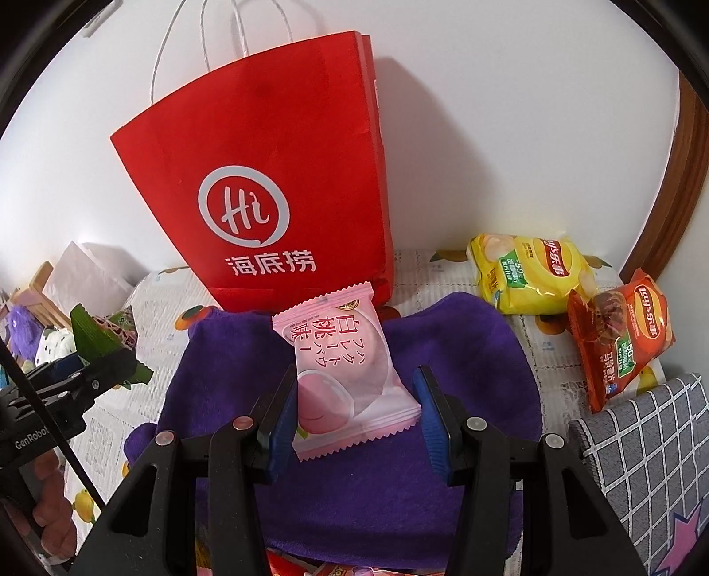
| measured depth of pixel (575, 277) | 25 cm |
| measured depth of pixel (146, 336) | 33 cm |
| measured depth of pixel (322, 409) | 10 cm |
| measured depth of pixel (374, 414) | 10 cm |
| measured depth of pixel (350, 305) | 13 cm |
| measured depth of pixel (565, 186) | 26 cm |
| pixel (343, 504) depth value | 18 cm |
